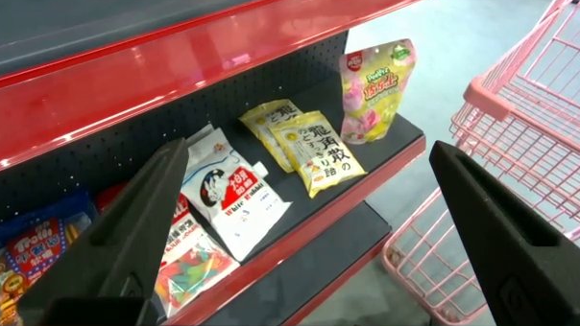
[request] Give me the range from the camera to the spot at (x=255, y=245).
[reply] 0.542 meters
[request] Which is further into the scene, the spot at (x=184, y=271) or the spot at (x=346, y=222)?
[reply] The spot at (x=346, y=222)
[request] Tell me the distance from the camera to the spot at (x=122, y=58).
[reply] 0.175 meters
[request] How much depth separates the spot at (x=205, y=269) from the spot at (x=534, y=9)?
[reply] 1.996 meters
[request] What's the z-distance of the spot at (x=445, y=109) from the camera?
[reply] 1.645 meters
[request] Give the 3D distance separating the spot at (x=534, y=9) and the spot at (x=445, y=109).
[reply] 1.691 meters
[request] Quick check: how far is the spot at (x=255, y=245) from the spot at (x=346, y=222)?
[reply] 0.535 meters
